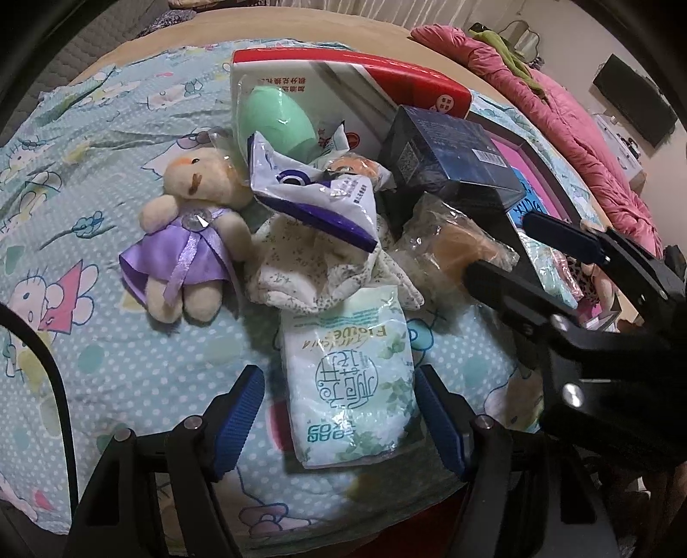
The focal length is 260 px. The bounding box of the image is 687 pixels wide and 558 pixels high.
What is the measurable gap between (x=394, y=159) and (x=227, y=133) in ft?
0.471

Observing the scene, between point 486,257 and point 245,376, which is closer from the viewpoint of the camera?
point 245,376

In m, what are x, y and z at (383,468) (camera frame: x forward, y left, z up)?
(0.113, -0.021, -0.086)

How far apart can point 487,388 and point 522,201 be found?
22.7cm

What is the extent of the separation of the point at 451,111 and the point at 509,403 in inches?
8.50

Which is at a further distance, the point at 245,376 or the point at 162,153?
the point at 162,153

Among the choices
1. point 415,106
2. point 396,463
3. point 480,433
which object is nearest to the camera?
point 480,433

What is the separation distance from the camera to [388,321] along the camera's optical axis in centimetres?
11.2

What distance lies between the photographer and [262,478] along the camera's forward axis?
0.313 ft

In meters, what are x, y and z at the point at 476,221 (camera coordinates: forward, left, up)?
(0.160, -0.094, 0.055)

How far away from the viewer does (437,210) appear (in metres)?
0.128

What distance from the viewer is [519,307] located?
0.083 meters

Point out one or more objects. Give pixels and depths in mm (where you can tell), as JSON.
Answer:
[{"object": "purple dress", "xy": [189, 241], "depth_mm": 106}, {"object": "green sponge egg", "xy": [275, 116], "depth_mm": 105}, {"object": "pink quilt", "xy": [571, 129]}, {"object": "crumpled floral cloth", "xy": [326, 275], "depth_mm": 101}, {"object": "white-and-purple snack bag", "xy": [318, 193], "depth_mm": 87}, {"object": "green-and-white tissue pack", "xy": [350, 378], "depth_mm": 98}]

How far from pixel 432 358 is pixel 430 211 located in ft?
0.259

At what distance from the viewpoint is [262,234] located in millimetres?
134

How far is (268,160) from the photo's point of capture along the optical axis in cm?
9.1

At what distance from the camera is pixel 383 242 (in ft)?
0.497

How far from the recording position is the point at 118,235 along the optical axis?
113mm
